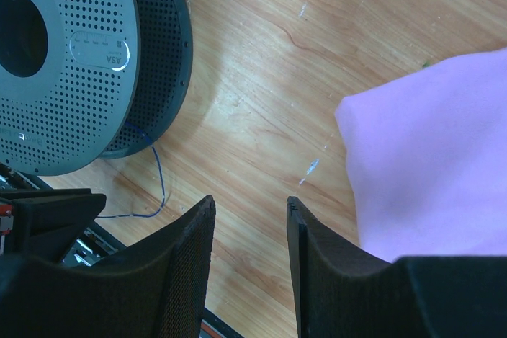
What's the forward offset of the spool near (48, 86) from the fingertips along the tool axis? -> 3.7 in
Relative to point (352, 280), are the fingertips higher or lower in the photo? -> Higher
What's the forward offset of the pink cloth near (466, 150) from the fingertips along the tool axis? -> 1.6 in
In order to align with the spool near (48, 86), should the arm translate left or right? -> Left
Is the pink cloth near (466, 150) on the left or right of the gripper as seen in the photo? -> Right
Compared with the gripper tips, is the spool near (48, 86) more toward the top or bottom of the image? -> Top
